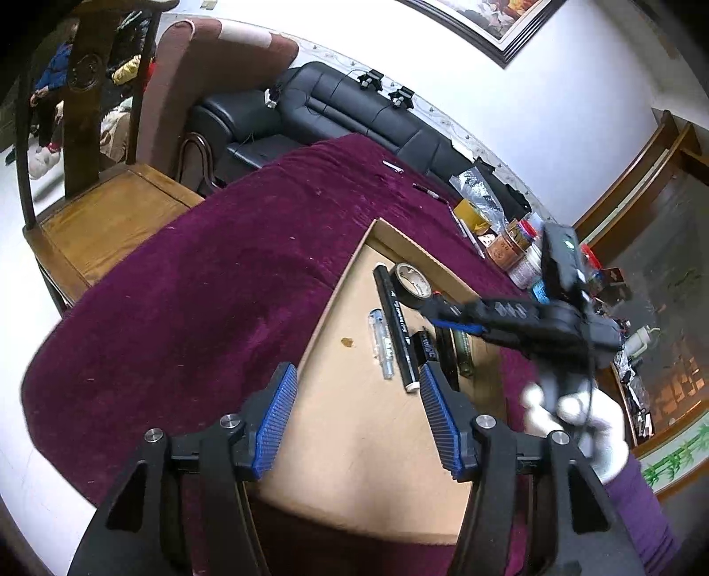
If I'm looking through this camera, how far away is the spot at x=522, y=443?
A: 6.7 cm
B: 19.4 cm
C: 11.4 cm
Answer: A
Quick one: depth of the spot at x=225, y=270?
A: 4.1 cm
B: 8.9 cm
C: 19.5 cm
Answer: C
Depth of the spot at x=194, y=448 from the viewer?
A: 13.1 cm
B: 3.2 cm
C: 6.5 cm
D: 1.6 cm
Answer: C
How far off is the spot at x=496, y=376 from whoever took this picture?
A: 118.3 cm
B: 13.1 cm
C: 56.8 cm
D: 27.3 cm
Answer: D
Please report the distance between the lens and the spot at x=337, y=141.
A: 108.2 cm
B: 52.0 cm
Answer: B
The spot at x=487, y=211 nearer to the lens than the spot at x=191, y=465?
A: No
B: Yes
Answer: A
